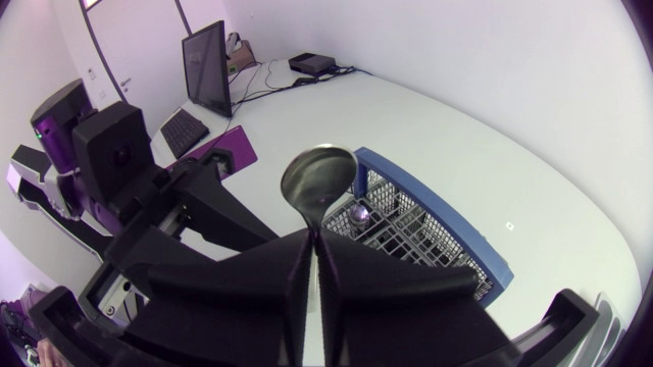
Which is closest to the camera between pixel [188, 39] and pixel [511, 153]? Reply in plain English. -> Pretty sure it's pixel [511, 153].
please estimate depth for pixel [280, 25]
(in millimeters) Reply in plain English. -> Approximately 1240 millimetres.
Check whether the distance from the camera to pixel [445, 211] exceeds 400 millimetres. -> No
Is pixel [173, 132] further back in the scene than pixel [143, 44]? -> No
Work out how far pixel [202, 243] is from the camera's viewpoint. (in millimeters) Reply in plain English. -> Depth: 464 millimetres.
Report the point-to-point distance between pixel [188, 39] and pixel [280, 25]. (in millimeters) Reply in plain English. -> 582 millimetres or so.
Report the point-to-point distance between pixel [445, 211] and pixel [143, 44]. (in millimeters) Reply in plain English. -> Looks like 2762 millimetres.
